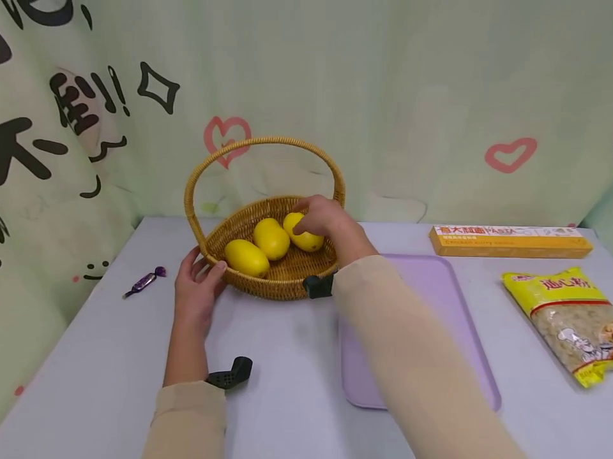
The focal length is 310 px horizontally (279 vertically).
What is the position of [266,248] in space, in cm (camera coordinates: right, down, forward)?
(-7.5, 3.9, 58.0)

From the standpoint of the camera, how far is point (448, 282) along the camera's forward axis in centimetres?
58.0

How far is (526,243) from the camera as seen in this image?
0.623m

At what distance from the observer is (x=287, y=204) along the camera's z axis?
0.677m

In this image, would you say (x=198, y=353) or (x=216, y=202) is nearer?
(x=198, y=353)

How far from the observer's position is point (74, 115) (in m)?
0.520

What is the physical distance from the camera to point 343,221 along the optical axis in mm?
417

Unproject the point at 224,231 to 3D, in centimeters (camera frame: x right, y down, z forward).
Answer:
(-16.4, 0.4, 61.3)

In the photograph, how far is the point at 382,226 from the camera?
2.274 feet

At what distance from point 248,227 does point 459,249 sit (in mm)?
430

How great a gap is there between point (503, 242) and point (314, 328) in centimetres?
42.0

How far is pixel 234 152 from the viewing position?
605mm

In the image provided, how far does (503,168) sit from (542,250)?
7.65 inches

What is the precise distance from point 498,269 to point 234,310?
0.506m

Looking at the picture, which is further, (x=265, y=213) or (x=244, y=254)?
(x=265, y=213)

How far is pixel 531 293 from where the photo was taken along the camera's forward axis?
53.1cm

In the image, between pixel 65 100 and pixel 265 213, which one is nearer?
pixel 65 100

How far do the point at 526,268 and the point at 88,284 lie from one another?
0.863 m

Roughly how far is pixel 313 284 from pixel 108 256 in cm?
45.3

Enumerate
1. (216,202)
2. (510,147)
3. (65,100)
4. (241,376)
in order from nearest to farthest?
(241,376), (65,100), (510,147), (216,202)

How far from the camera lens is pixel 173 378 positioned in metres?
0.396

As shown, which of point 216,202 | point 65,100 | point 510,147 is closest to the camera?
point 65,100

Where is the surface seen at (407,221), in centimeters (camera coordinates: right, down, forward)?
(22.7, -2.1, 71.3)
